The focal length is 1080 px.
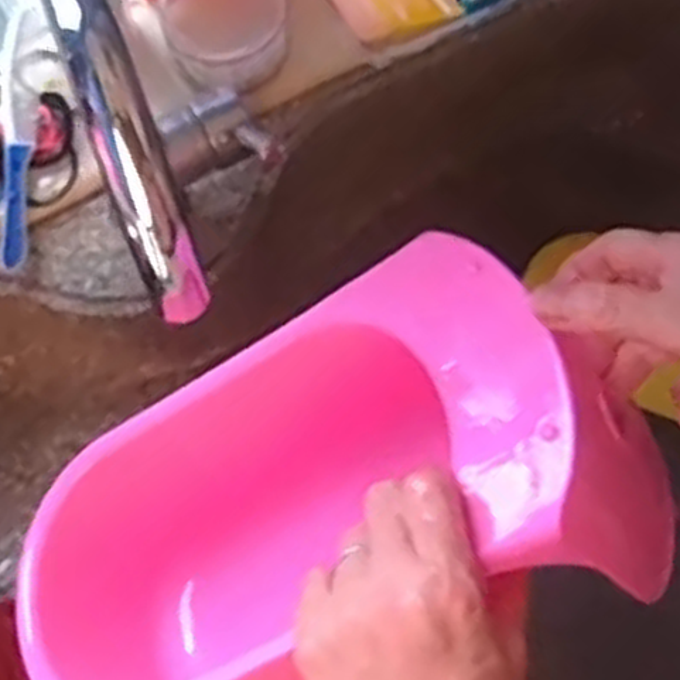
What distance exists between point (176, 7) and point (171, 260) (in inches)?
15.73

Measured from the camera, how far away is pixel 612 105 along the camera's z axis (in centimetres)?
85.5

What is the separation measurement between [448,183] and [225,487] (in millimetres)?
439

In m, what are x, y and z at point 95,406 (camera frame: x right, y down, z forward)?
(-0.174, 0.047, 0.778)

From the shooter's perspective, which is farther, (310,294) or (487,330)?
(310,294)

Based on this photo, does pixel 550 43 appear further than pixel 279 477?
Yes

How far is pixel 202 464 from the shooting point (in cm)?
54.0

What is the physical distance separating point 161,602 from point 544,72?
51.6 centimetres

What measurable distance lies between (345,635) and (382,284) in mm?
162

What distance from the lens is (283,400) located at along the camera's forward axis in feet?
1.74

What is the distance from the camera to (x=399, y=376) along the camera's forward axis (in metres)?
0.52

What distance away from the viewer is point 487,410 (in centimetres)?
47.1

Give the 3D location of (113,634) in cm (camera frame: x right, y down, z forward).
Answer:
(-10.8, 14.0, 53.1)

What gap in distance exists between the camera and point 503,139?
0.88 m

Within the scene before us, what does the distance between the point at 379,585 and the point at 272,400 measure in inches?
5.35

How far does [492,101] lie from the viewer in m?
0.86

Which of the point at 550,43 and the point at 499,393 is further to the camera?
the point at 550,43

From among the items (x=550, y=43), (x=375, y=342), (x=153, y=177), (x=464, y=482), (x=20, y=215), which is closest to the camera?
(x=153, y=177)

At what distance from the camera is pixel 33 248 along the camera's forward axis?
70.3cm

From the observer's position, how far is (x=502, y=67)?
2.764ft

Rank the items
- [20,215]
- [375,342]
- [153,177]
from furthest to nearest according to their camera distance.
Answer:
[20,215]
[375,342]
[153,177]

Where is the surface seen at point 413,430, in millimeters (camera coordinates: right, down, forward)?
(36, 44, 531)

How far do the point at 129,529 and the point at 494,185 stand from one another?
1.607 feet
